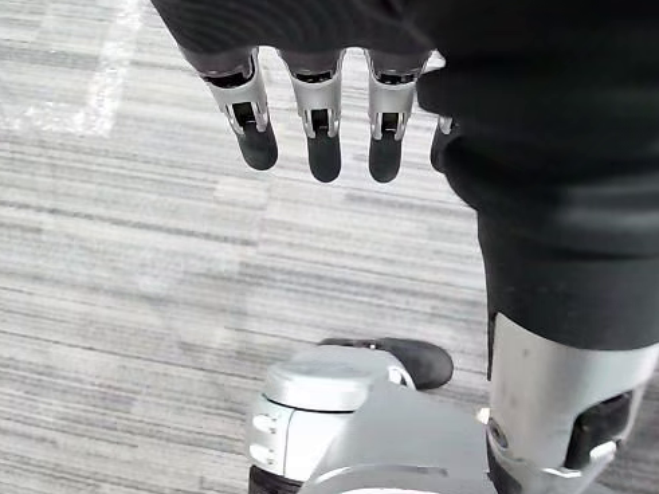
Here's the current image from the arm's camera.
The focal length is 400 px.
<question>Under 10 cm from the camera, the point at x=642, y=297?
A: Yes B: No</question>
<answer>A</answer>
<question>Say which is more distant from the camera: the point at x=50, y=19 or the point at x=491, y=215.
A: the point at x=50, y=19 B: the point at x=491, y=215</question>
<answer>A</answer>
<question>What's the range from the camera to the point at x=30, y=255?
A: 120.1 cm B: 63.6 cm</question>
<answer>B</answer>
<question>Is the gap between the camera and the point at x=458, y=187 smaller than 3 cm?
A: Yes B: No</question>
<answer>B</answer>
